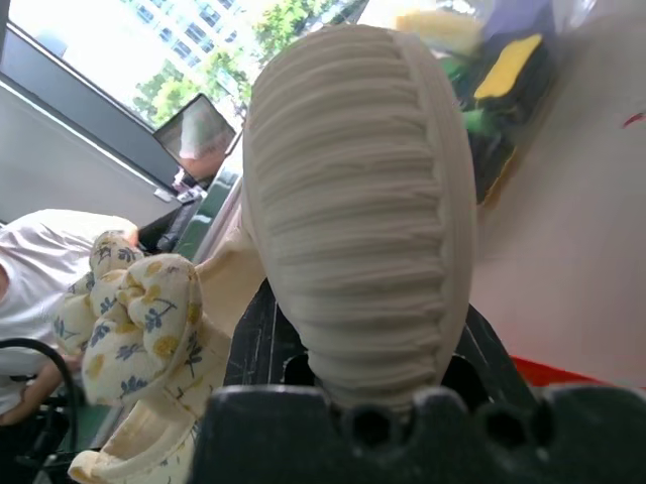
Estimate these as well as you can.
Judge whether the spot at pixel (147,333) lies more than 180 millimetres away from the camera. (yes/no) No
Find out if the spot at pixel (586,450) is farther than 70 millimetres from the camera
(yes/no) No
What's the 3D distance the spot at pixel (586,450) to the spot at pixel (395,171)? Roughly is fine. Approx. 45 millimetres
Estimate how far the spot at pixel (395,397) lies from the spot at pixel (279,94) in the physical scene. Roughly is fine. Approx. 51 millimetres
